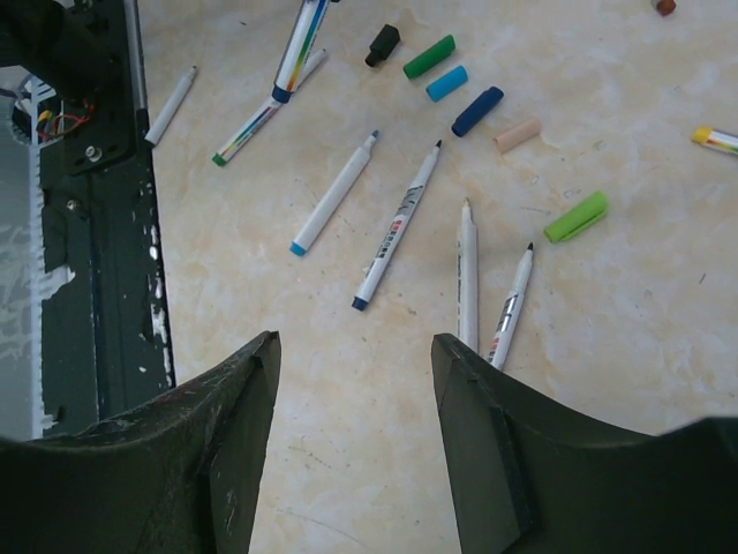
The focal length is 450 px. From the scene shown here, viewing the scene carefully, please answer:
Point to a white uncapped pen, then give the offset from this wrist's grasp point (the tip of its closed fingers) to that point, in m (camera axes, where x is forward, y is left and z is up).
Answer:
(468,266), offset (0.145, -0.069, 0.030)

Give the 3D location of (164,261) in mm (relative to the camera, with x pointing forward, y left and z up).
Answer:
(370, 168, 16)

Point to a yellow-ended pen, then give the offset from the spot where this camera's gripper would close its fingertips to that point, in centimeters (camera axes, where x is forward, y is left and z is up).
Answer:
[718,141], offset (12.4, -21.8, 10.5)

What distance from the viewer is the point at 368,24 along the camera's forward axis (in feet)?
1.224

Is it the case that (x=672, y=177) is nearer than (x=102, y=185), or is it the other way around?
(x=672, y=177)

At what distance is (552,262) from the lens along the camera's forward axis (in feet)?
0.952

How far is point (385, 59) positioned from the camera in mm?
358

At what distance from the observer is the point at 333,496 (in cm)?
29.1

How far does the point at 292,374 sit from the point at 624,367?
0.697 feet

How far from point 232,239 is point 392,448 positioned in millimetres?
199

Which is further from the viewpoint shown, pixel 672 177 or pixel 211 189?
pixel 211 189

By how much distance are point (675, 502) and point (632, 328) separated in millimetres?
262

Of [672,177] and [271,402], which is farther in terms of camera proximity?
[672,177]

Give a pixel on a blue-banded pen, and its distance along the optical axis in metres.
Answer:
(299, 53), 0.196 metres

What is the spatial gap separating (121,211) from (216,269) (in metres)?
0.115

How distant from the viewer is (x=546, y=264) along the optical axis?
29.1 centimetres

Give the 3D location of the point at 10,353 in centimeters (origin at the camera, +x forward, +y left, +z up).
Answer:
(38.1, 30.5, -6.2)

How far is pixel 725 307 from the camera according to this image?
0.850 ft

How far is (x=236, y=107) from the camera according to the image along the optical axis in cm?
38.9

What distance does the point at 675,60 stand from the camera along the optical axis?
301 millimetres
